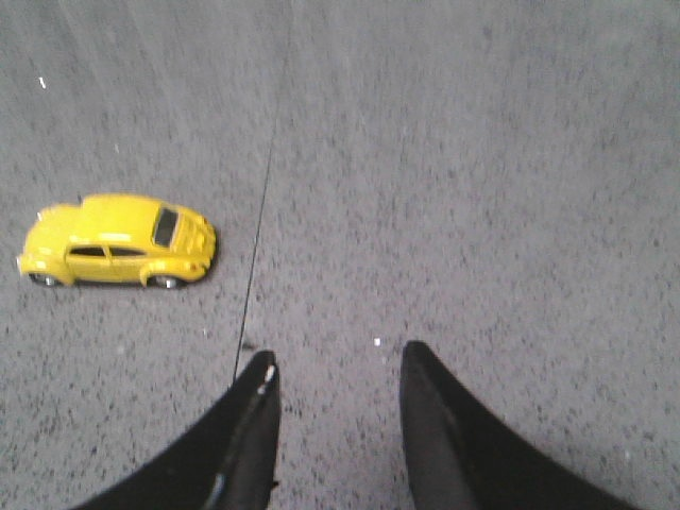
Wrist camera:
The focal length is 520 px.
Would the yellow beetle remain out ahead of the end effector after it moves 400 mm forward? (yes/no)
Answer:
no
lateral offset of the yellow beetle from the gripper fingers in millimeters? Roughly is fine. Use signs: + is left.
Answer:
118
